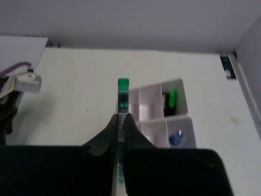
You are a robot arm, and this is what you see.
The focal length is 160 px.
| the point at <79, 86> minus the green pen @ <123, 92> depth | 38 cm |
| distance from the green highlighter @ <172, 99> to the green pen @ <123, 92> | 29 cm |
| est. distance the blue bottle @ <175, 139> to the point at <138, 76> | 28 cm |
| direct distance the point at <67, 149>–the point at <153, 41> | 63 cm |
